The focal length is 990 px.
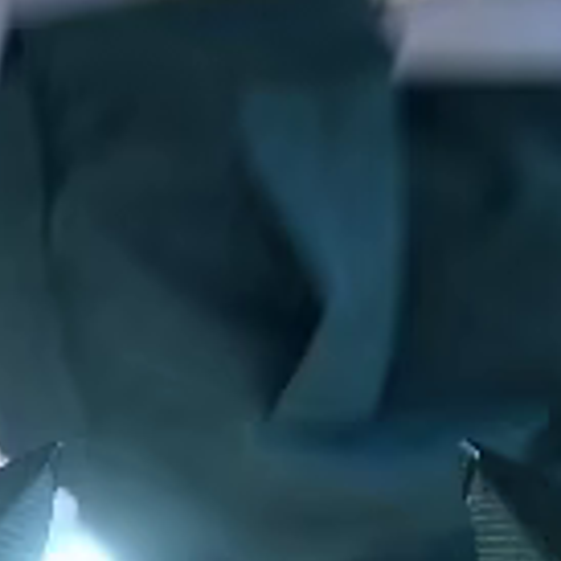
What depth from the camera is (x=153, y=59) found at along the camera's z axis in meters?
0.356

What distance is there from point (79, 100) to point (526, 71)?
0.165m

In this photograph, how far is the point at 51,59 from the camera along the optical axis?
1.201 ft

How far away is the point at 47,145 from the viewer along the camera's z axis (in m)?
0.365

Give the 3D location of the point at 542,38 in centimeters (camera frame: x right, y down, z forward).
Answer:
(9.7, -8.9, 36.8)

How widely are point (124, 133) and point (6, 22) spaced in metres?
0.066

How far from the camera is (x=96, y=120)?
0.361 metres

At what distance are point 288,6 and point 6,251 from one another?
0.461ft

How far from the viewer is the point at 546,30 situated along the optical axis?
368mm

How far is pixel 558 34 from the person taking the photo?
369 millimetres

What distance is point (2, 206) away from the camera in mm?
375

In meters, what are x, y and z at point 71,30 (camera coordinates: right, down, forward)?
(-0.077, -0.093, 0.365)

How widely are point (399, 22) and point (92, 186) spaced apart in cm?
12.7

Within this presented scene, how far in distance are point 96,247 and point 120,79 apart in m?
0.062

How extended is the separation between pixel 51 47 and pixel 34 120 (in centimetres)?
2.8

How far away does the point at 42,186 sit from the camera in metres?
0.366

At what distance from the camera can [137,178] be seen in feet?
1.174

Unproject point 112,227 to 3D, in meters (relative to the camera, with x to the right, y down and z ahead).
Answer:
(-0.061, -0.019, 0.358)
